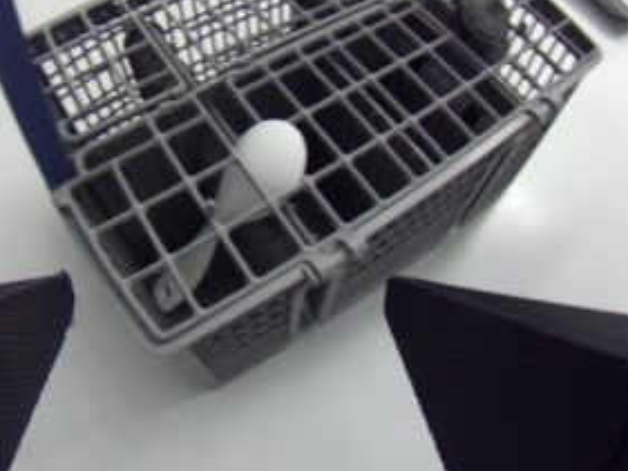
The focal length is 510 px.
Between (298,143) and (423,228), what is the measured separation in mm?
80

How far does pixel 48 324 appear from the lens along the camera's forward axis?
0.095 metres

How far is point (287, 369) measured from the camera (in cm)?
24.6

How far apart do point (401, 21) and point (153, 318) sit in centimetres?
14.2

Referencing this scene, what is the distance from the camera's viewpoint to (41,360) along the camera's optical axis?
9.2 centimetres

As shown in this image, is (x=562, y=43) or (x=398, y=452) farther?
(x=398, y=452)

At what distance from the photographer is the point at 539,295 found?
26.9 centimetres

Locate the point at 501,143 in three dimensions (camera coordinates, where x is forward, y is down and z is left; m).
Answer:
(0.171, -0.030, -0.068)

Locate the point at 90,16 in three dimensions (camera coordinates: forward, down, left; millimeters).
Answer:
(182, -91, 92)

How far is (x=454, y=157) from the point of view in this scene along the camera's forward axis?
16.0 centimetres

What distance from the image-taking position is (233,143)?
6.21 inches

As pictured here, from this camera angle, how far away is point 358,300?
255 mm

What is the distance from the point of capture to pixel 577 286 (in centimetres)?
27.2

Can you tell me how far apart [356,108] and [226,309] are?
0.294 ft

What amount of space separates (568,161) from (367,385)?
19.6cm

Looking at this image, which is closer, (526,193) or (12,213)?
(12,213)

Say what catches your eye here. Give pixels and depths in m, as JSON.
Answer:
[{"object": "white spoon", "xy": [267, 161], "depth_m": 0.152}]
